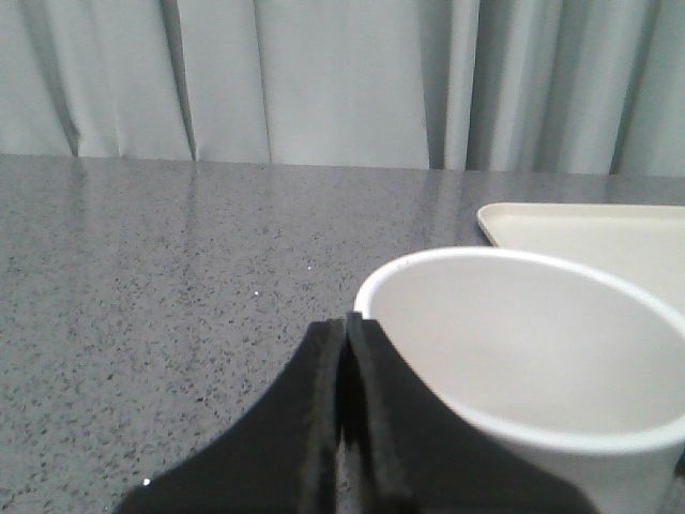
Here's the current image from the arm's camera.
Camera distance of pixel (379, 407)? In inches, please. Just the number.
3.2

Which of pixel (508, 346) and pixel (126, 79) is at the greater distance from the camera?
pixel (126, 79)

Which is closer to the camera if you compare pixel (394, 304) and pixel (66, 317)?
pixel (394, 304)

Work out how far pixel (379, 407) is from pixel (66, 317). In inches, please. Just the number.
10.7

What distance separates pixel (592, 81) from the camera? In inches, please. Just the number.
23.6

